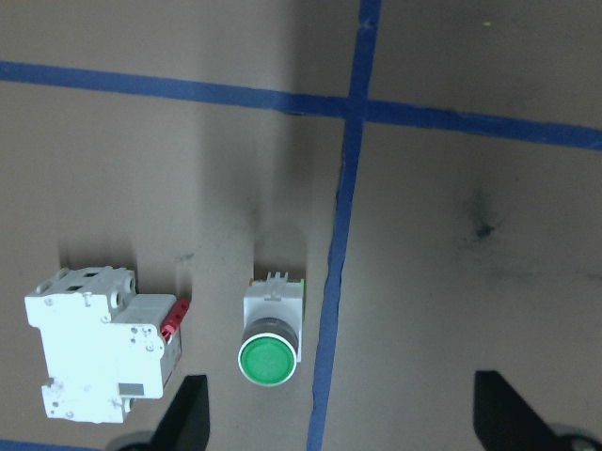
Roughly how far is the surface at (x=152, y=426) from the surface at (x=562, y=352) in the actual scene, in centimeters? ~26.0 centimeters
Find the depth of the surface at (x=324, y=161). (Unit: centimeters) ~23.3 centimeters
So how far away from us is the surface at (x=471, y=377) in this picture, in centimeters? ~26.7 centimeters
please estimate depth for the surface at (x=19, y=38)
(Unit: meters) ~0.219 meters
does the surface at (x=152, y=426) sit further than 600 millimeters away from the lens Nope
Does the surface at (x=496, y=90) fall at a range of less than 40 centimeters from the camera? Yep
